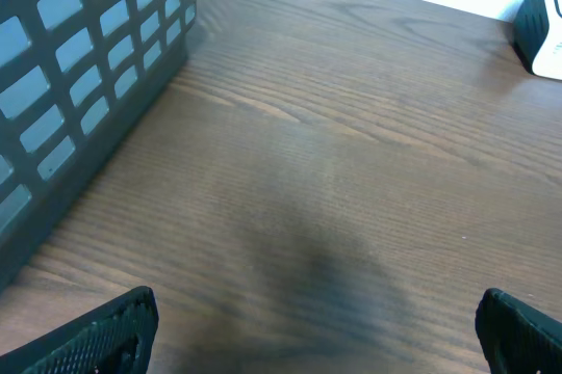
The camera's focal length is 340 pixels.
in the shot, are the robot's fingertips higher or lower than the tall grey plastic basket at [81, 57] Lower
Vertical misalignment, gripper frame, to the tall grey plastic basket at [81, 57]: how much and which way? 2 inches up
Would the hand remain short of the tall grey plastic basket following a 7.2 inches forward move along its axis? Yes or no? No
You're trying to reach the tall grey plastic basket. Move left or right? Left
